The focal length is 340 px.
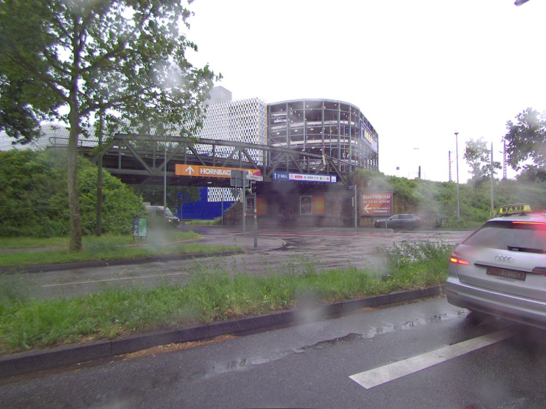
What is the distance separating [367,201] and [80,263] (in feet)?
115

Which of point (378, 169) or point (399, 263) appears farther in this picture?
point (378, 169)

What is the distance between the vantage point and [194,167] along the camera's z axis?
33147 mm

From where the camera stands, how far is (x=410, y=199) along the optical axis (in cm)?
3869

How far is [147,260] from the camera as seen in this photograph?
1147cm

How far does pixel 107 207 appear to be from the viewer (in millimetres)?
23261

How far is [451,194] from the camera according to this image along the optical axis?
140ft

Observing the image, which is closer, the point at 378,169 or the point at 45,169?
the point at 45,169

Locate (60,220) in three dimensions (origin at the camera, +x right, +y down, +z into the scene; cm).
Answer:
(-1271, 94, 2047)

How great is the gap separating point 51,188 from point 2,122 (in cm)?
715

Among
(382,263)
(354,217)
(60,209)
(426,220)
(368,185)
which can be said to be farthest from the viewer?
(368,185)

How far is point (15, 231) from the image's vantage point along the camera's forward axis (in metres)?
19.5

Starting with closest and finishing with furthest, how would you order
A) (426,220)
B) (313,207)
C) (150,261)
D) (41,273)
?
1. (41,273)
2. (150,261)
3. (426,220)
4. (313,207)

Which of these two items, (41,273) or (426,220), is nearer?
(41,273)

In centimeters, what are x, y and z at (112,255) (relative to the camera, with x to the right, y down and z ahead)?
(-515, 159, 1096)

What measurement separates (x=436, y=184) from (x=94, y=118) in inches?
1787

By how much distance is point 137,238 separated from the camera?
17.6 meters

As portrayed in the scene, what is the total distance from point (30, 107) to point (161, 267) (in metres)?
10.2

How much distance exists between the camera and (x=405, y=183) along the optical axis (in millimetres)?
43070

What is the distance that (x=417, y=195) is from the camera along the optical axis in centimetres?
3937

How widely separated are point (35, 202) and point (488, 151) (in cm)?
4510

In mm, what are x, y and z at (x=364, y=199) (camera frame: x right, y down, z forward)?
(11264, -603, 40726)

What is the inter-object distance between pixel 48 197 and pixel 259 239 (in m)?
14.0
